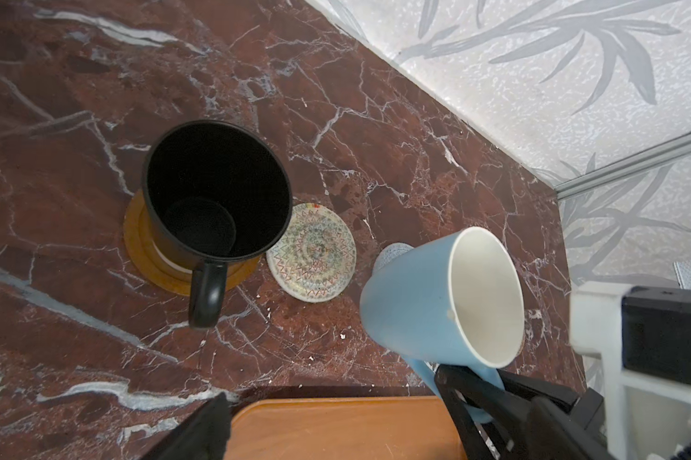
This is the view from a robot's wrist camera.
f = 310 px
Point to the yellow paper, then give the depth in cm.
I can't find the yellow paper in this picture.

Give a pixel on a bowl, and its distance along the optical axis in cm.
No bowl in view, so I can't say.

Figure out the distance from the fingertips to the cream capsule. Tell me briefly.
I can't see the cream capsule here.

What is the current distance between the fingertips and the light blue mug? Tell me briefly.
I estimate 9.8 cm.

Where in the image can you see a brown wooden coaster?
(x=137, y=245)

